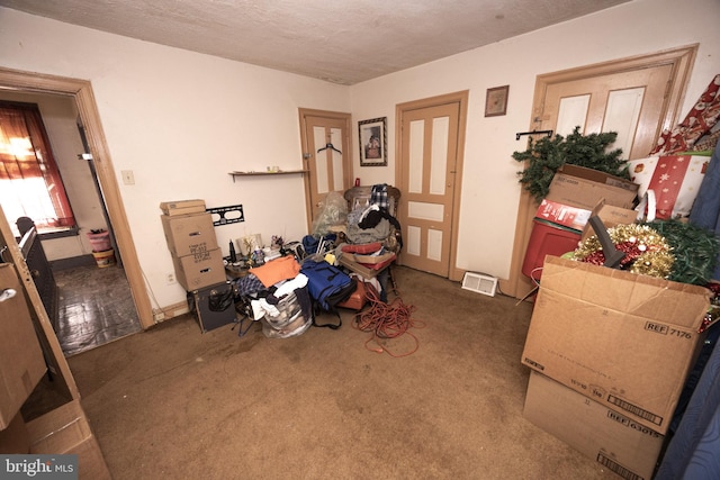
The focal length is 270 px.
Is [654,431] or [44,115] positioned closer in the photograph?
[654,431]

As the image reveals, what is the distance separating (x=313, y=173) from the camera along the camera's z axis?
352cm

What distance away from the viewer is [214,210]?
2.77m

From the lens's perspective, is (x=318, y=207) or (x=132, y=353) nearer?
(x=132, y=353)

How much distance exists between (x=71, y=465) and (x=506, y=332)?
8.75ft

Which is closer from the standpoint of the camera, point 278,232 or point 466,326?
point 466,326

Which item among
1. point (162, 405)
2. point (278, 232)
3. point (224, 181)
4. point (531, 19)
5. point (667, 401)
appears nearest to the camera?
point (667, 401)

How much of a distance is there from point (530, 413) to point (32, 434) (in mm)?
2296

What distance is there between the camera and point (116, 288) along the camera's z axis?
10.8 feet

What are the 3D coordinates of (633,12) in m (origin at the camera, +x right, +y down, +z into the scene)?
(1.87, -1.55, 1.85)

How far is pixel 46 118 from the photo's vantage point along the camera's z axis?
3.53 m

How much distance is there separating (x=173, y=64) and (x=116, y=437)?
9.05ft

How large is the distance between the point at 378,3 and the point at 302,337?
8.16 ft

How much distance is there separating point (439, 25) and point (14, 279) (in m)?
2.94

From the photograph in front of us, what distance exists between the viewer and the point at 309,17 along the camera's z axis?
1.88 m

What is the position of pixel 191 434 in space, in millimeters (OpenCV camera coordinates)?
(-931, 1077, 1501)

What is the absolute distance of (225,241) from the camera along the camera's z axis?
291cm

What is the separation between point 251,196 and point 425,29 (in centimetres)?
227

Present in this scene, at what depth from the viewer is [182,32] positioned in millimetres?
2066

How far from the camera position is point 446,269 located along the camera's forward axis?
3.32m

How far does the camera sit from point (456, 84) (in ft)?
9.05

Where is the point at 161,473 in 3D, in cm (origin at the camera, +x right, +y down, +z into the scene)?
(-96, 113, 131)

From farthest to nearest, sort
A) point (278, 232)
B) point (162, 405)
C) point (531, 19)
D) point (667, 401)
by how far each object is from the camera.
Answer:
point (278, 232) → point (531, 19) → point (162, 405) → point (667, 401)
